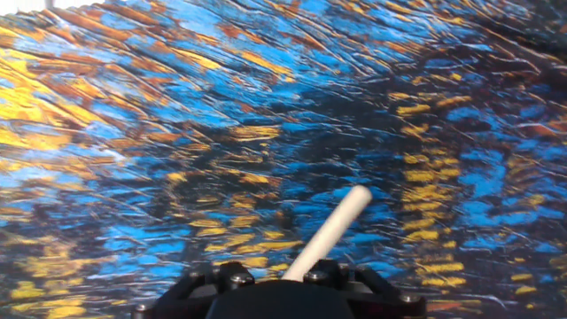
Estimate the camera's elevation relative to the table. ~28.7 cm.
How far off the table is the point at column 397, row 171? ~0.0 cm.
